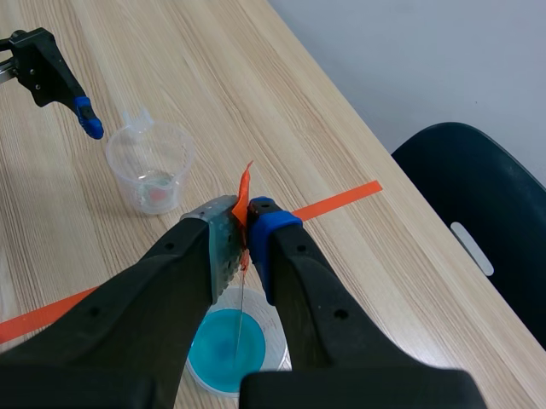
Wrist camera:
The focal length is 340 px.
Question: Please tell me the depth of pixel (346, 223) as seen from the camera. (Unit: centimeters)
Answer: 49.8 cm

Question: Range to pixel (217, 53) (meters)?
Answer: 0.625 m

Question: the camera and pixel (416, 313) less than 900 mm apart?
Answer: yes

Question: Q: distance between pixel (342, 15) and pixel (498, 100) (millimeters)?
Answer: 475 mm

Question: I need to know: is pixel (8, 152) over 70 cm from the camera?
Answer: no

